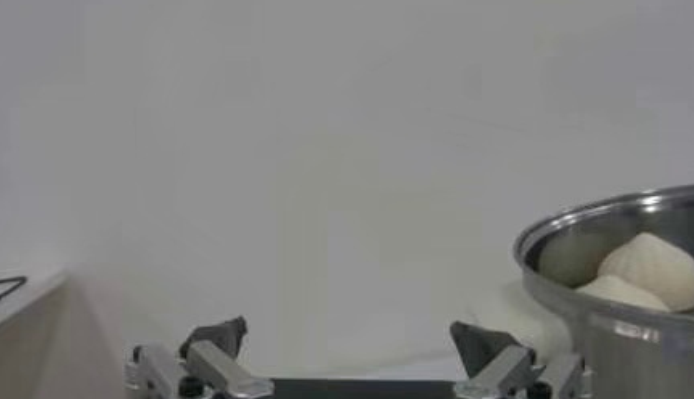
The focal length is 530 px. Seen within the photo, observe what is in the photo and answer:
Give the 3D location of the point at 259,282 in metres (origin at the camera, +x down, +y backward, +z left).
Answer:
(0.106, -0.675, 0.113)

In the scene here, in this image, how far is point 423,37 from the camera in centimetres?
62.5

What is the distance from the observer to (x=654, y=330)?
10.20 inches

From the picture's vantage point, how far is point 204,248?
66.6cm

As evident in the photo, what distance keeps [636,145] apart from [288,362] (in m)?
0.51

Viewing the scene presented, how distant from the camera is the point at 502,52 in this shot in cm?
62.8

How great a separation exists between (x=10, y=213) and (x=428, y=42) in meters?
0.56

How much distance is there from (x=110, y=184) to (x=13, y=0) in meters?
0.24

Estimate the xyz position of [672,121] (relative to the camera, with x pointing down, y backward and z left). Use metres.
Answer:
(-0.093, -0.641, -0.389)

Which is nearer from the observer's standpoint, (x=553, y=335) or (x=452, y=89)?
(x=553, y=335)

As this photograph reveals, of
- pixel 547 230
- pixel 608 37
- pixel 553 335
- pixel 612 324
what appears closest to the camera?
pixel 612 324

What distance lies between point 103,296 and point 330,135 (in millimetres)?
361

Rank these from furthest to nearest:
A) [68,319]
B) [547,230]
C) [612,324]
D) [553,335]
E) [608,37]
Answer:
[68,319]
[608,37]
[547,230]
[553,335]
[612,324]

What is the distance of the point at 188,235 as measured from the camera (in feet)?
2.17

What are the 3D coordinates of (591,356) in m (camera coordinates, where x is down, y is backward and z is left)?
(0.087, -0.295, -0.135)

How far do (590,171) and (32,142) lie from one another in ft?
2.25

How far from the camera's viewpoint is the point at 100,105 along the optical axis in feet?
2.07

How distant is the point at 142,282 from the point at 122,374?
136mm

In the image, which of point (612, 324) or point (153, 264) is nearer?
point (612, 324)

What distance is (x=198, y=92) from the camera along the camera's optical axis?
2.070 ft

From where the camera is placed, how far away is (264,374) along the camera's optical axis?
2.296 feet

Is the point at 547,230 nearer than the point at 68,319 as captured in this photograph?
Yes

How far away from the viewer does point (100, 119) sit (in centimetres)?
63.4
